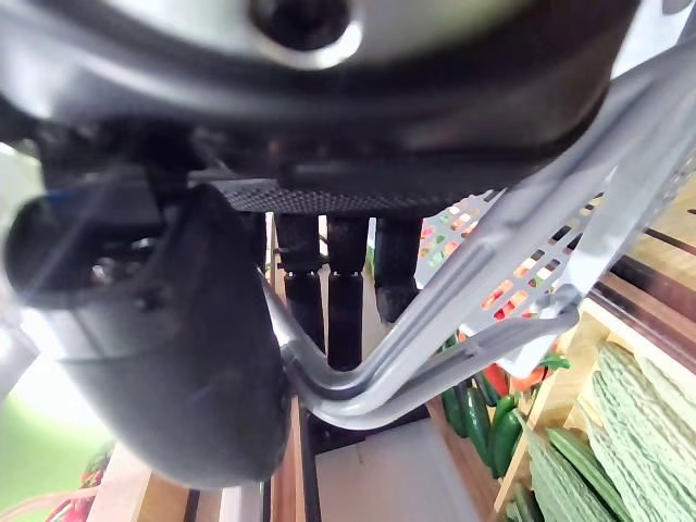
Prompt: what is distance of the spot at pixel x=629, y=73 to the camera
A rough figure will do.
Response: Roughly 7 cm.

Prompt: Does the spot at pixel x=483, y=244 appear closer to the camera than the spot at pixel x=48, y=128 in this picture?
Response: No.

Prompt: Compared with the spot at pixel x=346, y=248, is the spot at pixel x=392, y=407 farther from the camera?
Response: No.

